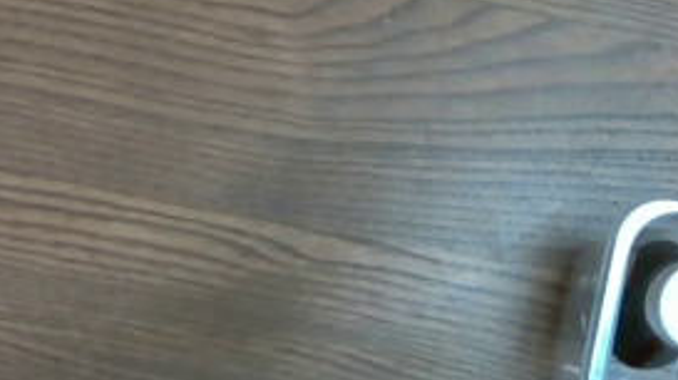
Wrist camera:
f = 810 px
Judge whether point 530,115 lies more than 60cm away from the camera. nope
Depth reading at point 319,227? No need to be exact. 38cm
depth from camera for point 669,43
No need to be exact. 38cm
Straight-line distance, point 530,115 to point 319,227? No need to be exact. 11cm
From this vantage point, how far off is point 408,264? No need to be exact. 37cm
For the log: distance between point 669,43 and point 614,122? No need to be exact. 5cm
